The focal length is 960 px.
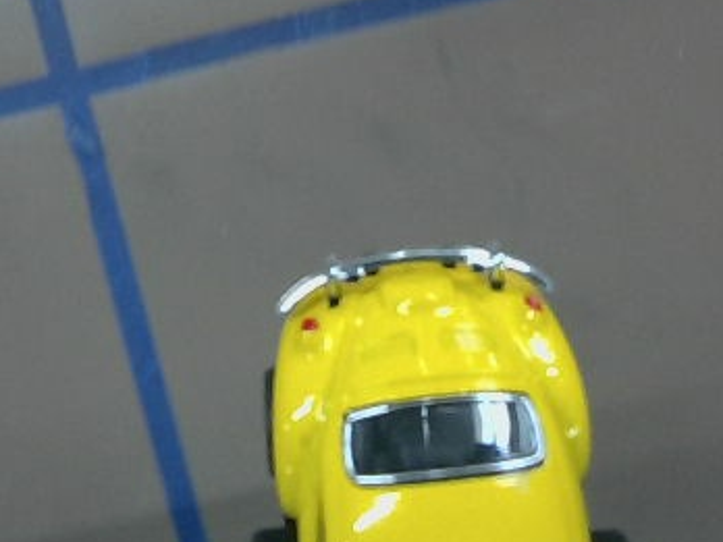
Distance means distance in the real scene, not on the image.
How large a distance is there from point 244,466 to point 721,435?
0.158 metres

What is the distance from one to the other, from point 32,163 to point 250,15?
8.7 cm

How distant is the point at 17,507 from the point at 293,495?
0.223 metres

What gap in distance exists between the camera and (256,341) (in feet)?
1.051

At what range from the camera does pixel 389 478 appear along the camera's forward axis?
0.129m

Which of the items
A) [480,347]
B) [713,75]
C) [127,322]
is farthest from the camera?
[127,322]

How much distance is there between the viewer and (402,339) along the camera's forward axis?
13.7 centimetres

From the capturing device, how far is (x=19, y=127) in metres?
0.315

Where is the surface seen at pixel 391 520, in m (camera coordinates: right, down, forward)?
(0.004, 0.033, 0.128)

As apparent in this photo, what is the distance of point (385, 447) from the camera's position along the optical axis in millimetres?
130

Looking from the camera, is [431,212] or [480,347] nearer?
[480,347]

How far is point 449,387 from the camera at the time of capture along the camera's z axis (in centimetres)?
13.3

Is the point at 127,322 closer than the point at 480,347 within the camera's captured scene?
No

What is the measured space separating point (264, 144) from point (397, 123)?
0.044 metres

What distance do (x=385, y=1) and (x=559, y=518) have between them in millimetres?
210

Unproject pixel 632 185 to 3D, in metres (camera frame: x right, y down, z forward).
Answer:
(0.087, -0.027, 0.306)

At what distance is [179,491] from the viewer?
1.079ft

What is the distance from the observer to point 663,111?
0.302m

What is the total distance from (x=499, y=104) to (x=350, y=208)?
5.9 cm

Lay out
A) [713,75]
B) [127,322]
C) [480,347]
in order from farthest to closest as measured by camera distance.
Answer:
[127,322], [713,75], [480,347]

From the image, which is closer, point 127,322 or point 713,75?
point 713,75

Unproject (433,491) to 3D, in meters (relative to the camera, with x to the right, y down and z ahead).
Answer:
(0.010, 0.029, 0.129)

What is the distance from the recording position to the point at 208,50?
1.010 ft
